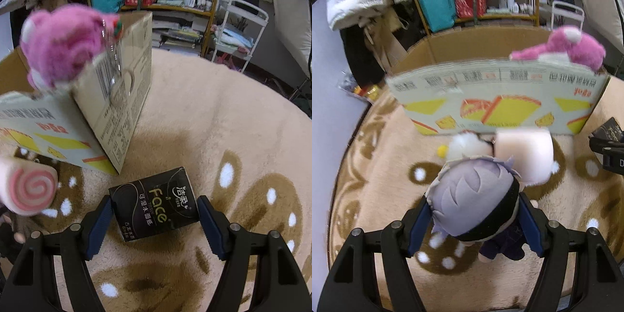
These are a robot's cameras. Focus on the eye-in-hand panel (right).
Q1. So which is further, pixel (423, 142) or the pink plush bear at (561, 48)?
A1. Pixel (423, 142).

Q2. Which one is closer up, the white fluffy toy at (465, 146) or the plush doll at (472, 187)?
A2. The plush doll.

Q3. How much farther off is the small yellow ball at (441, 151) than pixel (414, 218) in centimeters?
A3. 10.2 cm.

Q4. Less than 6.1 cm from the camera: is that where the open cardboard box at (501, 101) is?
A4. No.

